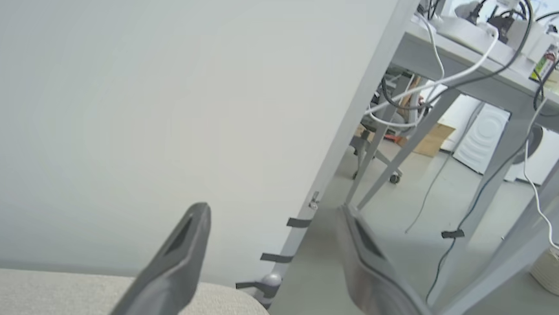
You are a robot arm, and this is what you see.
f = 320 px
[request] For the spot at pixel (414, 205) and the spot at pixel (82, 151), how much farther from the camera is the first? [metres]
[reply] 1.980 metres
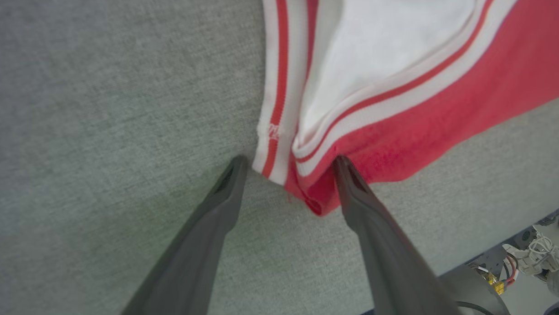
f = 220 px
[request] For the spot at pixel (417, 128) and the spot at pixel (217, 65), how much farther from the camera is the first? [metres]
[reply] 0.021 metres
